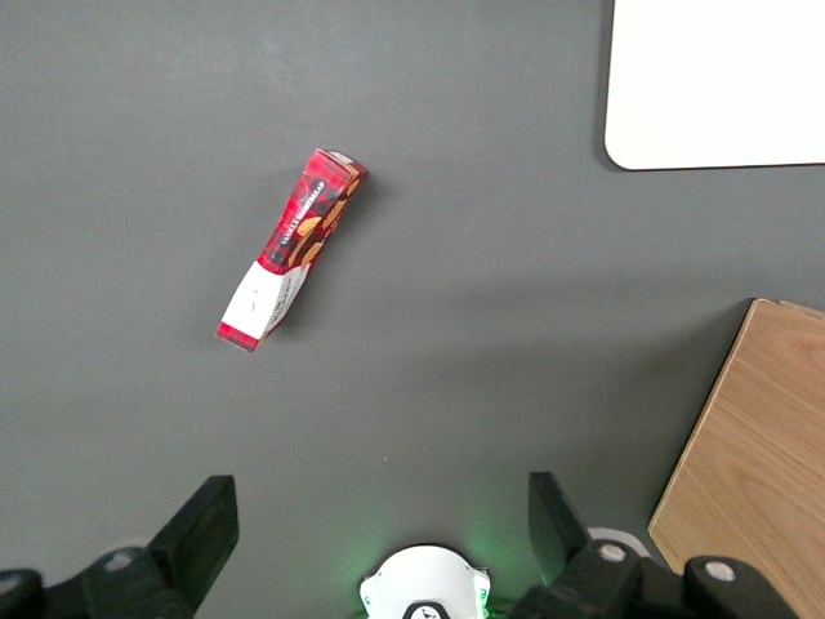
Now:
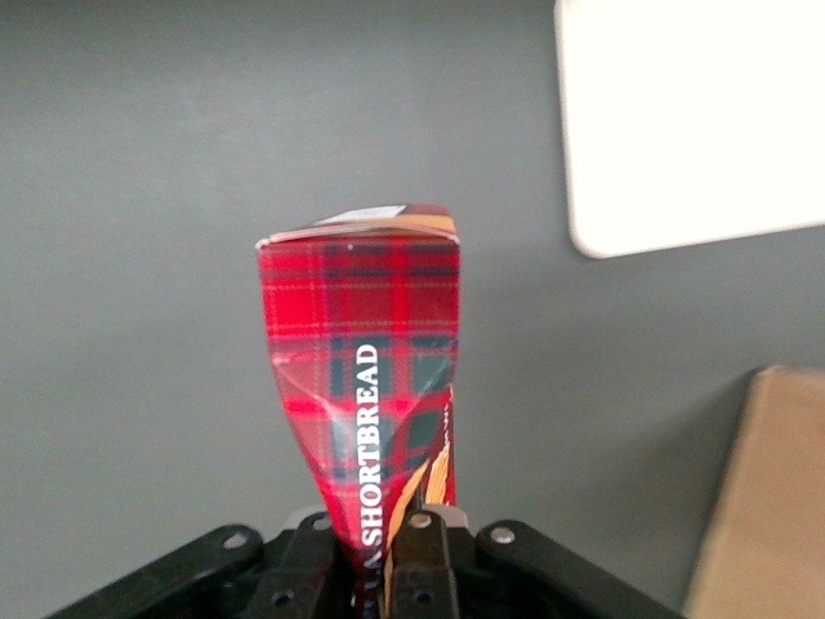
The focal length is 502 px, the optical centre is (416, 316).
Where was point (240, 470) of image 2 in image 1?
hidden
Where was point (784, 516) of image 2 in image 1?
[751, 425]
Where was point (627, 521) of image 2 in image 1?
[609, 425]
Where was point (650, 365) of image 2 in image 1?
[654, 280]
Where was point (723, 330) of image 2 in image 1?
[727, 257]
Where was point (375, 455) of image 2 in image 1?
moved
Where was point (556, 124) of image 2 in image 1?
[605, 32]
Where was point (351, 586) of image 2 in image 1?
on the gripper
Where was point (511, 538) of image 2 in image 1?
on the gripper
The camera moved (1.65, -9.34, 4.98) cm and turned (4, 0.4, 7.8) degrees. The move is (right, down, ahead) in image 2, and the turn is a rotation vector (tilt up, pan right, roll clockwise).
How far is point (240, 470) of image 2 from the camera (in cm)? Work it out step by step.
Same point in image 1: hidden, so can't triangulate
Depth ≈ 55.1 cm
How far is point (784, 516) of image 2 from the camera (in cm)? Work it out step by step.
Same point in image 1: (751, 425)
Lens distortion: small
Corrected for the turn = (751, 425) rotated by (-4, -0.4, -7.8) degrees = (765, 414)
Shift in y = 414 - 516 = -102 px
Pixels from centre = 414 - 316 = 98 px
Depth = (focal length * move down - pixels from centre * move ahead) / shift = (502 * (-9.34) - 98 * 4.98) / (-102) = (-4688.68 - 488.04) / (-102) = -5176.72 / (-102) = 50.8 cm
